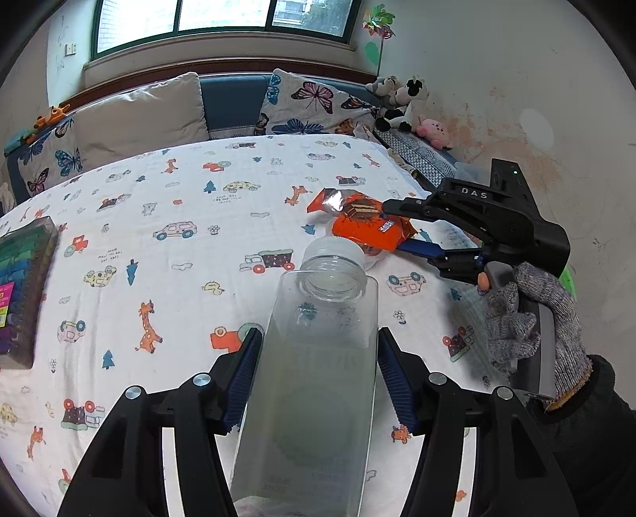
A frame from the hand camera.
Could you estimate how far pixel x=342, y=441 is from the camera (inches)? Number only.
3.0
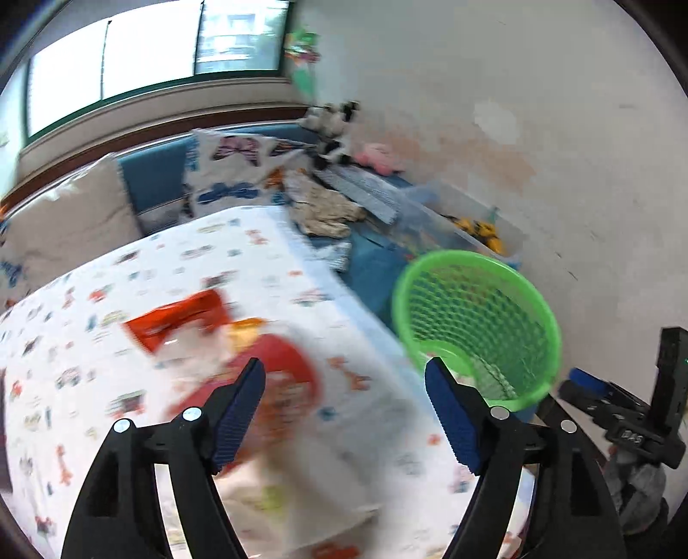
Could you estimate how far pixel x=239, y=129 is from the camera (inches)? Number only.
40.8
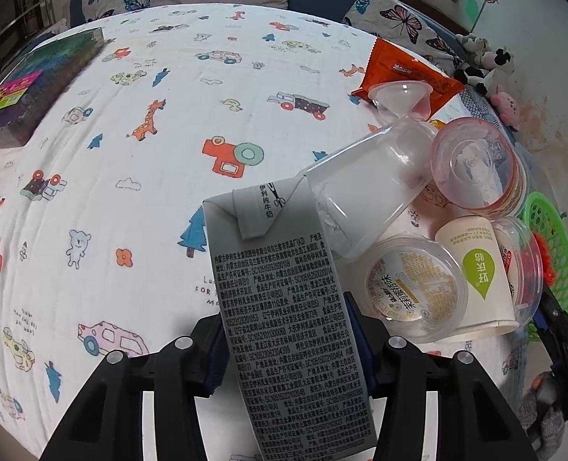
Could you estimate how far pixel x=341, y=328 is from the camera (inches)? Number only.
3.0
